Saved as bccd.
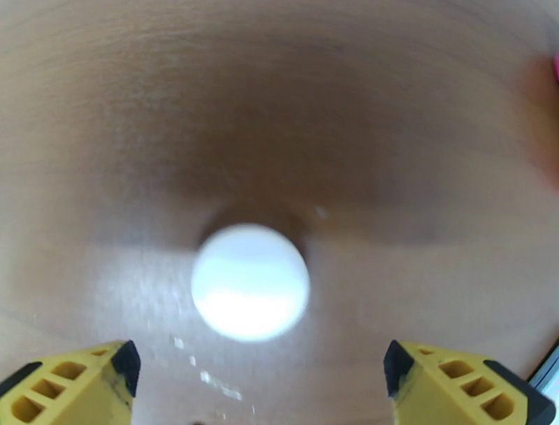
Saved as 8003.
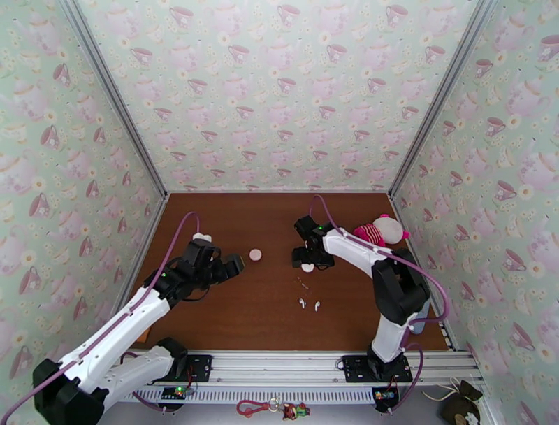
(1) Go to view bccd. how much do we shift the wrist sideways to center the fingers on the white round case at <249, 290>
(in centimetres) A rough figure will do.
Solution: 1 cm left
